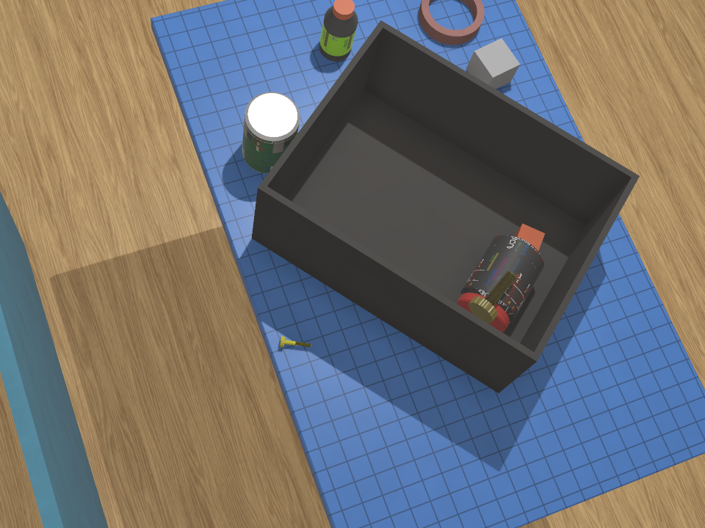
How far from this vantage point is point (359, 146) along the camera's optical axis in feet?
4.819

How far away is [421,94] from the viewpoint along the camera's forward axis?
4.681 feet

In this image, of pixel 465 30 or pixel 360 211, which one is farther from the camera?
pixel 465 30

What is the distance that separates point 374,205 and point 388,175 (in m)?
0.052

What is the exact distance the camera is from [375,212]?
1436 mm

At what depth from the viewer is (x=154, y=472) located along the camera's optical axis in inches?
77.67

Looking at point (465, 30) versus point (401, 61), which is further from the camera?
point (465, 30)

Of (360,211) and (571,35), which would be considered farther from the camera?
(571,35)

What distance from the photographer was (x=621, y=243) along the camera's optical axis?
4.843ft

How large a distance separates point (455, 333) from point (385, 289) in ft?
0.345

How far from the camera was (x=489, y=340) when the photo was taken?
4.067ft

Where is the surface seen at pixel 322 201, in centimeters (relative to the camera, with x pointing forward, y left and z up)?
(143.1, 4.3, 8.9)

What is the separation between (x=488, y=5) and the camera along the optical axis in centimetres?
159.0

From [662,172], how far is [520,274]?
1159mm

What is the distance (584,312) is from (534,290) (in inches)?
3.11

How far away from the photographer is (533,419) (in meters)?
1.365

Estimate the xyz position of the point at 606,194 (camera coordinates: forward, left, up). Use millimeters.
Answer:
(1382, -348, 95)
